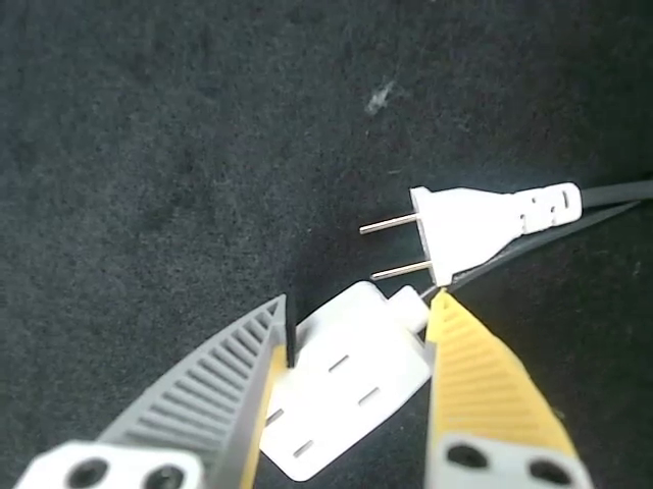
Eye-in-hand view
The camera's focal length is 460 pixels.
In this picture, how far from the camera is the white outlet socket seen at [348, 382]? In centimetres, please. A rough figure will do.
12
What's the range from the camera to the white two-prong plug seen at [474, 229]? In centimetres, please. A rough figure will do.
11
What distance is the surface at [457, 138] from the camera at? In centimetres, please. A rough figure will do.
12
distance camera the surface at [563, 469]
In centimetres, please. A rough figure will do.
7
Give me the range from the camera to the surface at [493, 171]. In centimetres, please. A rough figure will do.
12
